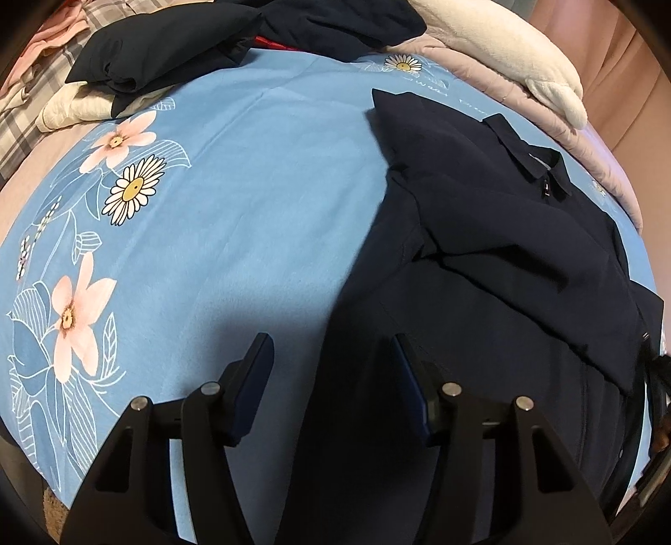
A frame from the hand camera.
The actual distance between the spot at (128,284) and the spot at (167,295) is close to 33 millimetres.
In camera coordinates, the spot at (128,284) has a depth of 122 millimetres.
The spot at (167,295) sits 125 millimetres from the camera.
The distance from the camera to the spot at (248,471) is 92 millimetres.
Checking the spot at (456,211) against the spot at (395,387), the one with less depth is the spot at (395,387).
